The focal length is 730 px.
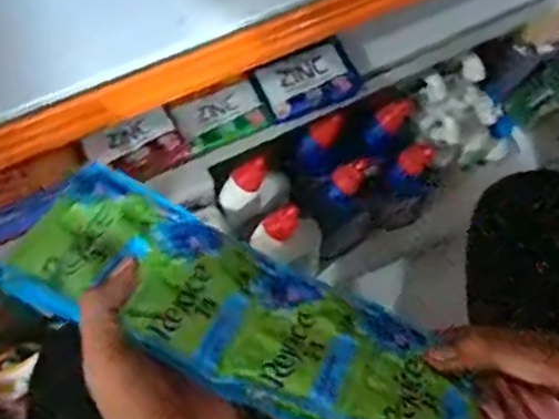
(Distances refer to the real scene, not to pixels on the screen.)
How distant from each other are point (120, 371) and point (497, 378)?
20.1 cm

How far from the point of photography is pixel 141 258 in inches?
15.96

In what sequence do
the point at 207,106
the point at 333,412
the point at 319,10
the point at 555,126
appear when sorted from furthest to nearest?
the point at 555,126, the point at 207,106, the point at 319,10, the point at 333,412

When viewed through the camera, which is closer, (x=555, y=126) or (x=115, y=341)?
(x=115, y=341)

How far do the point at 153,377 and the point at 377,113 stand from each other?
1.788 ft

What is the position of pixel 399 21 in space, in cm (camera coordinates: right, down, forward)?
(12.3, -19.2, 73.9)

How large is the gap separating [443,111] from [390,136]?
7.7 centimetres

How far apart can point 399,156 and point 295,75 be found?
0.693ft

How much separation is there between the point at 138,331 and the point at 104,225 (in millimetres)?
71

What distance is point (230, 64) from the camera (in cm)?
61.4

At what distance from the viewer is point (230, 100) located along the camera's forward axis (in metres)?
0.680

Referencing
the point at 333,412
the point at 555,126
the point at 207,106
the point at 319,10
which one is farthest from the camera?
the point at 555,126

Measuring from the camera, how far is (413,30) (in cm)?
74.6

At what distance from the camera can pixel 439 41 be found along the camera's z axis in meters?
0.758

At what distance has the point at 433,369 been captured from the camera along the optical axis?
399mm

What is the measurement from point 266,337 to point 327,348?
0.033 m

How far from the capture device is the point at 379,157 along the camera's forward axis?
846mm

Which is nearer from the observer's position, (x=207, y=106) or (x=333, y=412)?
(x=333, y=412)

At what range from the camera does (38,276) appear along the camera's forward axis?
0.382 meters

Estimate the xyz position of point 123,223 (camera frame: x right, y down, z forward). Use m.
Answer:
(-0.089, 0.008, 0.416)

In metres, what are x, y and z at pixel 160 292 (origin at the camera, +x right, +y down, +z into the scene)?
(-0.065, 0.045, 0.397)

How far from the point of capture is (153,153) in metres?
0.649
